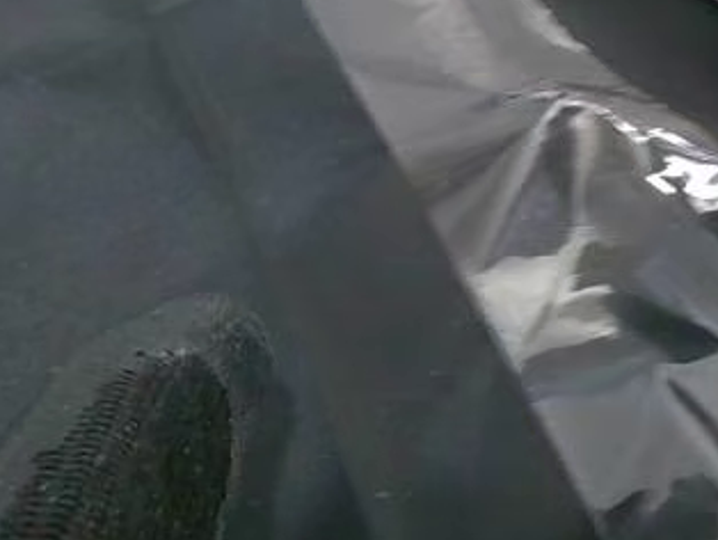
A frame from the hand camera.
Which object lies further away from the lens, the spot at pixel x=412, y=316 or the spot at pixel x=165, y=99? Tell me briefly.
The spot at pixel x=165, y=99 sits farther back.
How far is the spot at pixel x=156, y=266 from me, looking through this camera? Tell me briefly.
Around 6.2 inches.
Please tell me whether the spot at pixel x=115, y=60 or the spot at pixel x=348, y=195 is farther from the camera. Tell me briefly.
The spot at pixel x=115, y=60 is deeper.
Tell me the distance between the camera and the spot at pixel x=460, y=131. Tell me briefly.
6.9 inches or so.
